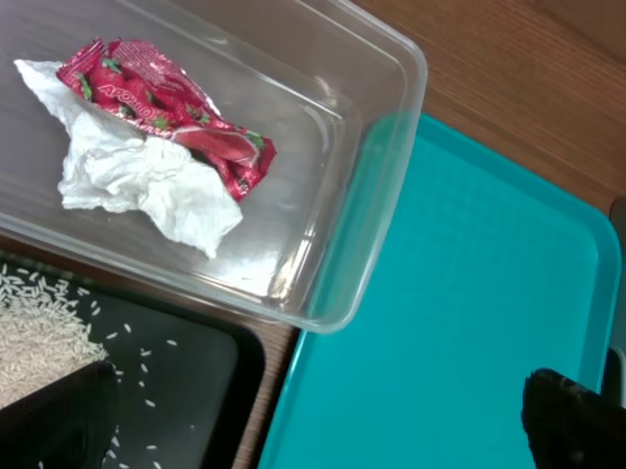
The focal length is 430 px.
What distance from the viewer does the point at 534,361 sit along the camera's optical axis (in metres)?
0.390

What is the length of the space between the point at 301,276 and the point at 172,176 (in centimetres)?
11.9

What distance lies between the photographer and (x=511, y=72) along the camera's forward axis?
0.429 metres

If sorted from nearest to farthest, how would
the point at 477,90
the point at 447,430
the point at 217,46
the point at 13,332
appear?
the point at 13,332
the point at 217,46
the point at 447,430
the point at 477,90

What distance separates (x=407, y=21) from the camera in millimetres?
393

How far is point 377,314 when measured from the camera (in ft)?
1.128

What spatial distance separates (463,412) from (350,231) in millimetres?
195

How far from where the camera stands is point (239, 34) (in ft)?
1.022

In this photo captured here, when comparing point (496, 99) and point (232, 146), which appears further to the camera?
point (496, 99)

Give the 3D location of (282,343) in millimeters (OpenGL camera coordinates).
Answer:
(-23, -82, -319)

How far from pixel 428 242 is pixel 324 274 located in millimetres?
106

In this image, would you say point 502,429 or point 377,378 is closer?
point 377,378

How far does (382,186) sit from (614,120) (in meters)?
0.396

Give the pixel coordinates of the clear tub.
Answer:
(360, 170)

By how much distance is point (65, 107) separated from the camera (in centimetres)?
26.3

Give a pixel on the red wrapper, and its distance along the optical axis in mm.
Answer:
(166, 111), 266 mm

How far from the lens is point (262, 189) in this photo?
322 millimetres

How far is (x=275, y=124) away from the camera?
0.330 meters

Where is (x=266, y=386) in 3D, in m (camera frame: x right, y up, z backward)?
(-0.034, -0.111, -0.310)
